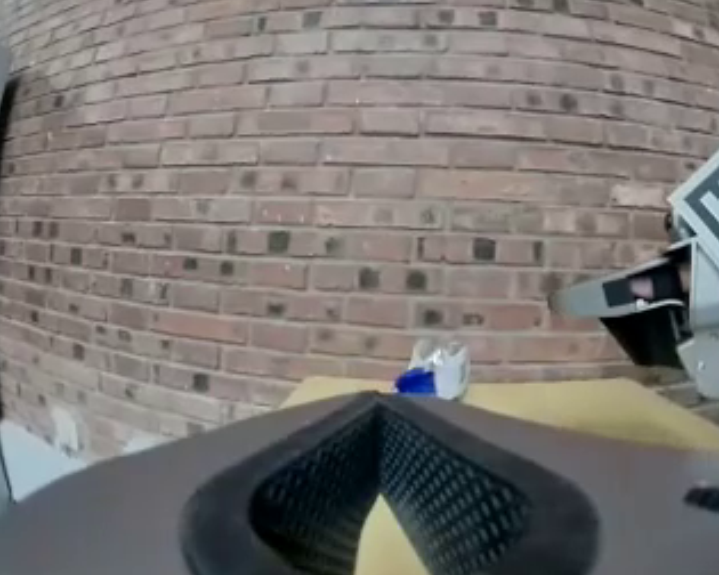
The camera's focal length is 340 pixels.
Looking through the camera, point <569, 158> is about 0.551 m away.
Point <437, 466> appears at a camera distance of 0.085 m.
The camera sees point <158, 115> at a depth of 0.648 m.
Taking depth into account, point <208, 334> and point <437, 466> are 0.678 m apart.
